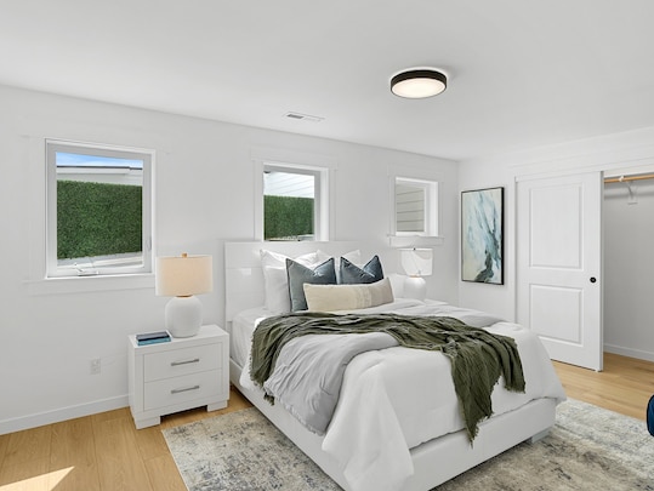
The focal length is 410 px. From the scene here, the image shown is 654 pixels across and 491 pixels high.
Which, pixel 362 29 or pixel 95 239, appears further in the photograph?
pixel 95 239

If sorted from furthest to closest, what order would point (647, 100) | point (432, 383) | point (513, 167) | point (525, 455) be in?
point (513, 167), point (647, 100), point (525, 455), point (432, 383)

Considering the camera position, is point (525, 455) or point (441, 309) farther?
point (441, 309)

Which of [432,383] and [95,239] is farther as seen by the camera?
[95,239]

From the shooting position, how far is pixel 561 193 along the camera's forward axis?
440 centimetres

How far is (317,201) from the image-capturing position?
179 inches

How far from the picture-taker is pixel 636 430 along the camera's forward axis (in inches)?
109

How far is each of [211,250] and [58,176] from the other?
1.28 m

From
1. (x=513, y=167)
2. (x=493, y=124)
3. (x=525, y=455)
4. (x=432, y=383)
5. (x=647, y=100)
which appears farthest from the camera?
(x=513, y=167)

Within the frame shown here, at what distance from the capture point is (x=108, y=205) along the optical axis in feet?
11.3

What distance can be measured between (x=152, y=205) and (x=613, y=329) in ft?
17.1

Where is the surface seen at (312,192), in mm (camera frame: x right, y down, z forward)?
(-155, -590, 4526)

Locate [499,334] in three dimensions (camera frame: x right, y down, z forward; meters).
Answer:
(1.14, 0.58, 2.65)

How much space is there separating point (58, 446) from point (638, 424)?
157 inches

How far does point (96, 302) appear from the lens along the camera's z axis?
329 centimetres

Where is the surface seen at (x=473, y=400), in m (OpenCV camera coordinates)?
(0.80, 0.84, 2.20)

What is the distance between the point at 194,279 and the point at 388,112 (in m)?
2.10

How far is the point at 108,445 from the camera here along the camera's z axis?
277cm

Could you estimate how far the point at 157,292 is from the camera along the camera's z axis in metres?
3.10

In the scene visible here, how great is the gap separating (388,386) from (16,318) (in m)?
2.72

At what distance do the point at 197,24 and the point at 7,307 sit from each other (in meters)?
2.40

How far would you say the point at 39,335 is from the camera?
3108 millimetres

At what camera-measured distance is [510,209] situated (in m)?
4.89
